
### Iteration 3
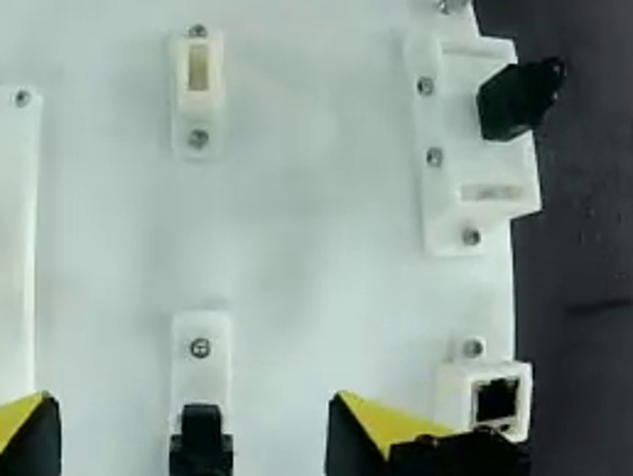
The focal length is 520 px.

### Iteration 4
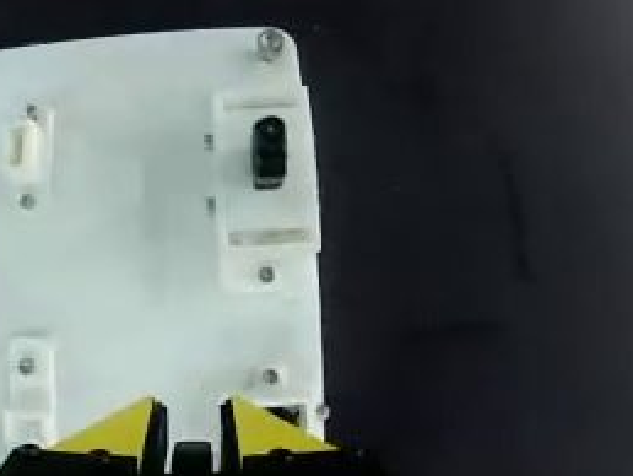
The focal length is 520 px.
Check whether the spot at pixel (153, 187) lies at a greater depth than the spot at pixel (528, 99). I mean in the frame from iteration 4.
no
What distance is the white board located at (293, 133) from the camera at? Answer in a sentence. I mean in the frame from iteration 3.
That's 5.6 inches.
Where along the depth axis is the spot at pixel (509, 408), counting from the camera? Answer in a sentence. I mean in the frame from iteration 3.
The spot at pixel (509, 408) sits about 5.1 inches away.
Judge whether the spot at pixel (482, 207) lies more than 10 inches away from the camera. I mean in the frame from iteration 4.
no
